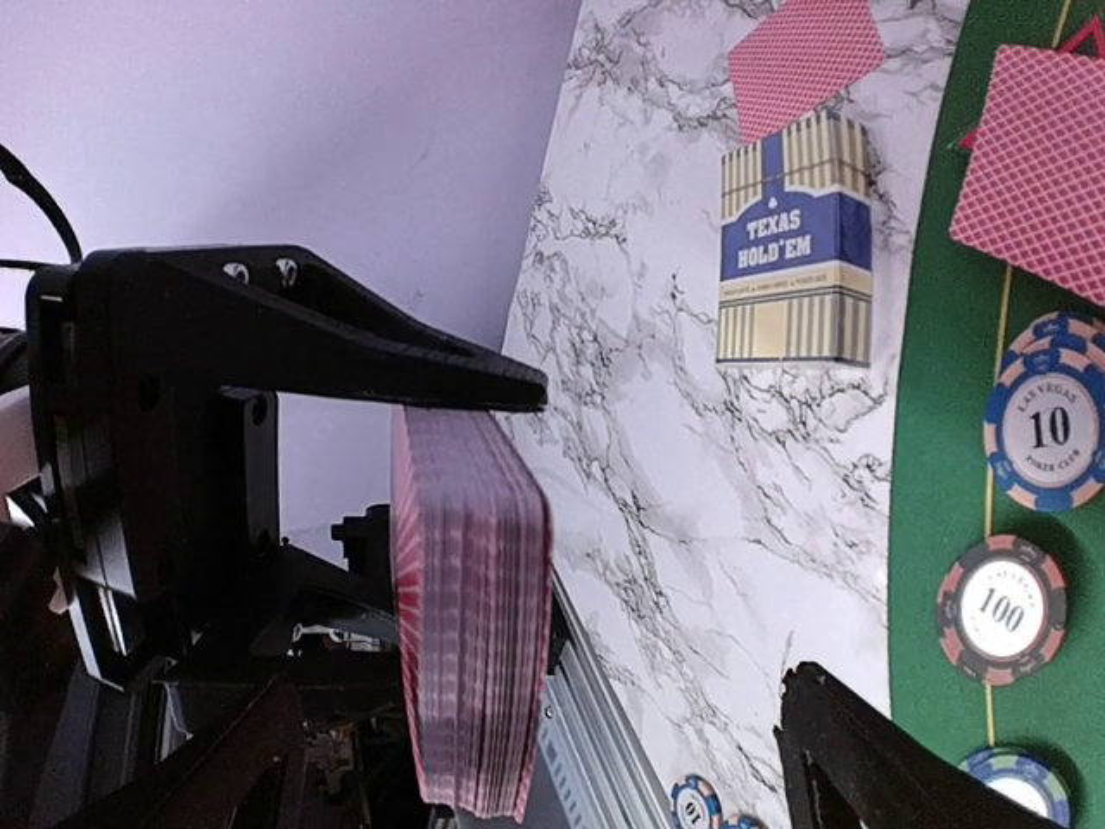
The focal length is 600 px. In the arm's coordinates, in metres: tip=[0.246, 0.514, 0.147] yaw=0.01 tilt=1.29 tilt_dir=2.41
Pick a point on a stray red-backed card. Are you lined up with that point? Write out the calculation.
Stray red-backed card: pixel (1029, 208)
Going straight down, the gripper lands at: (933, 626)
Offset right in the image ≈ 0.054 m
Offset up in the image ≈ 0.103 m
Image right, in the arm's axes = (cos(yaw), sin(yaw)) = (cos(0.01), sin(0.01)) = (1.000, 0.010)
Image up, in the arm's axes = (-sin(yaw), cos(yaw)) = (-0.010, 1.000)
Move = offset right * image right + offset up * image up = 0.054 * (1.000, 0.010) + 0.103 * (-0.010, 1.000) = (0.053, 0.104) m
Target = tip + move = (0.246, 0.514) + (0.053, 0.104) = (0.299, 0.618) m
Distance to move = sqrt(0.053^2 + 0.104^2) = 0.117 m
Lined up (within 0.02 m)? 0.117 >= 0.02, so no
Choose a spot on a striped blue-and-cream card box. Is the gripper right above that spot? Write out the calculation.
Striped blue-and-cream card box: pixel (796, 189)
Going straight down, the gripper lands at: (933, 626)
Offset right in the image ≈ -0.023 m
Offset up in the image ≈ 0.149 m
Image right, in the arm's axes = (cos(yaw), sin(yaw)) = (cos(0.01), sin(0.01)) = (1.000, 0.010)
Image up, in the arm's axes = (-sin(yaw), cos(yaw)) = (-0.010, 1.000)
Move = offset right * image right + offset up * image up = -0.023 * (1.000, 0.010) + 0.149 * (-0.010, 1.000) = (-0.024, 0.149) m
Target = tip + move = (0.246, 0.514) + (-0.024, 0.149) = (0.222, 0.663) m
Distance to move = sqrt((-0.024)^2 + 0.149^2) = 0.151 m
Lined up (within 0.02 m)? 0.151 >= 0.02, so no
